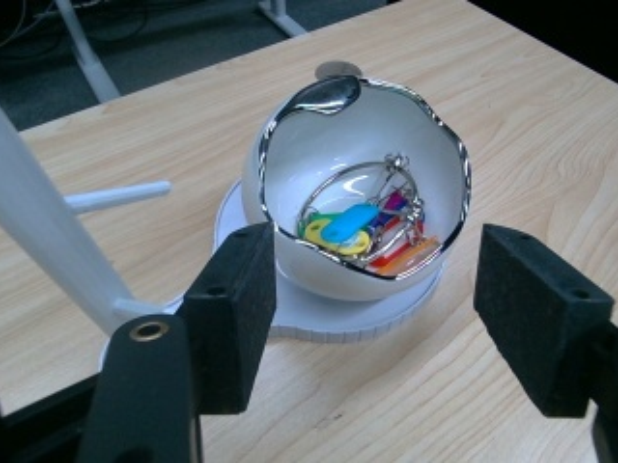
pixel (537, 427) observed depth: 23.7 cm
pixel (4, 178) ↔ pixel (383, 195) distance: 21.1 cm
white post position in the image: (14, 193)
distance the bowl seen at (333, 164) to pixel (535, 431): 21.1 cm
